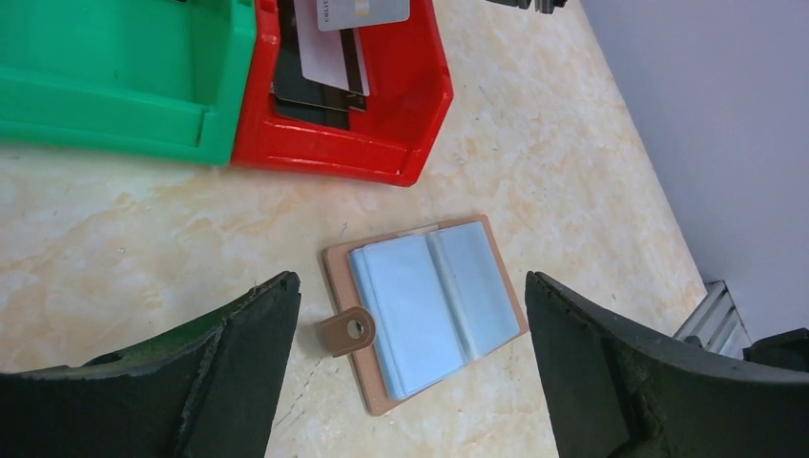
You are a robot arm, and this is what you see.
Depth-wise, along the approach, the card holder at pixel (x=420, y=281) lies in front of the fingers by 7 centimetres.
